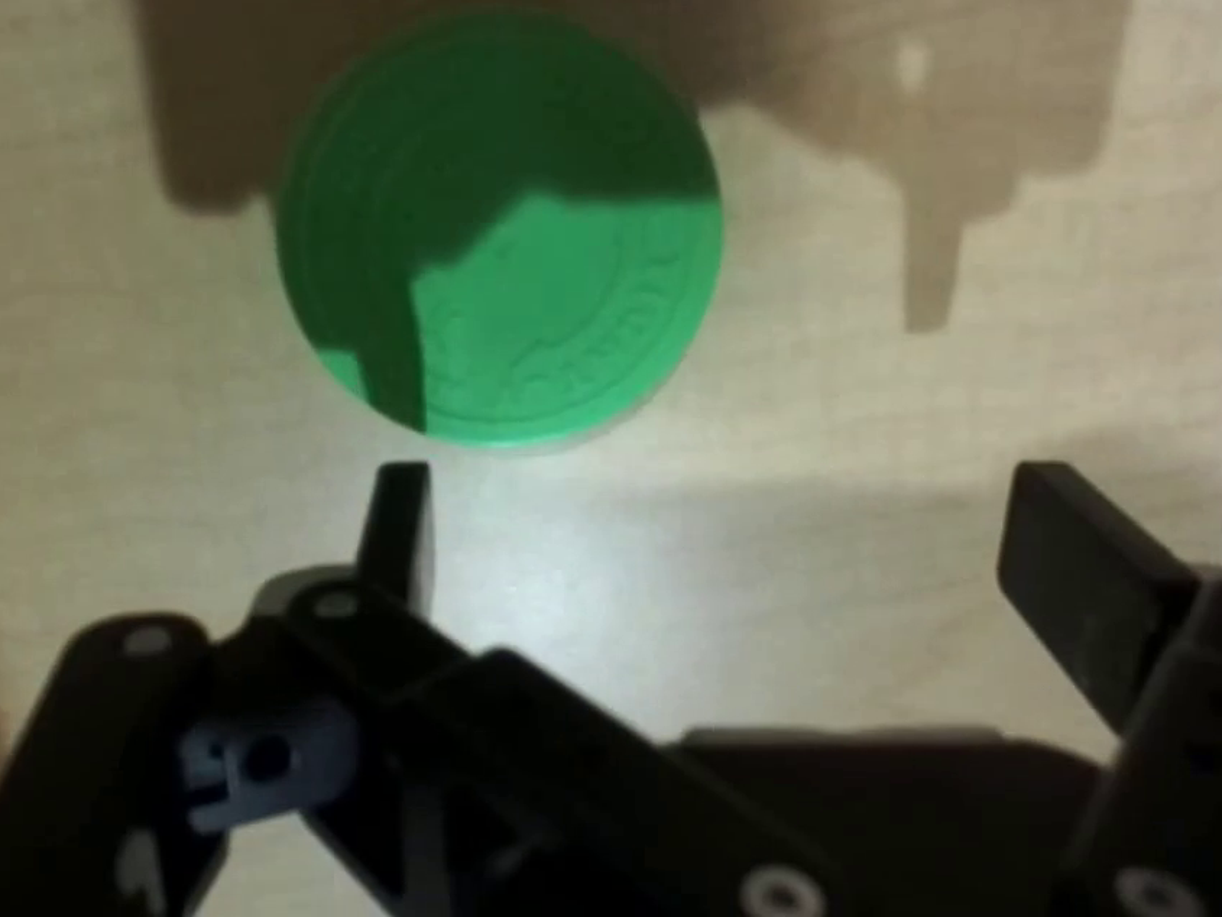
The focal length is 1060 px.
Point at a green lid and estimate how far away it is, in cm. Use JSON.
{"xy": [501, 230], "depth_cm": 16.6}
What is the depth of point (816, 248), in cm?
19.2
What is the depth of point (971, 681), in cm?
22.9
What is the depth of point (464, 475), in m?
0.203
